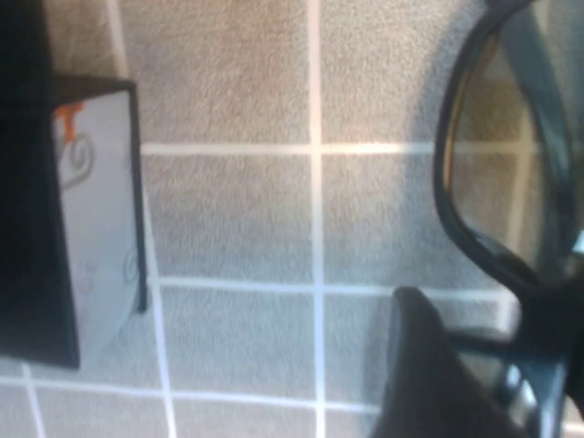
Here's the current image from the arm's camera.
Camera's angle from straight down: 22 degrees
